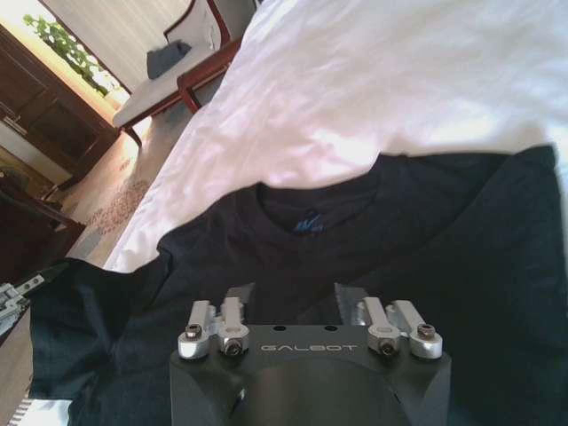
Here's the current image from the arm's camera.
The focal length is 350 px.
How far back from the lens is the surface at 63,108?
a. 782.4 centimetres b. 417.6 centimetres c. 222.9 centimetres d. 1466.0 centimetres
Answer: b
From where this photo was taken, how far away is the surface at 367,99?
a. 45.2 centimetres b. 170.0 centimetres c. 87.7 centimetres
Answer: a
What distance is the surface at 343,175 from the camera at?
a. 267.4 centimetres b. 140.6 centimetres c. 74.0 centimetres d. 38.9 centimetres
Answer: d
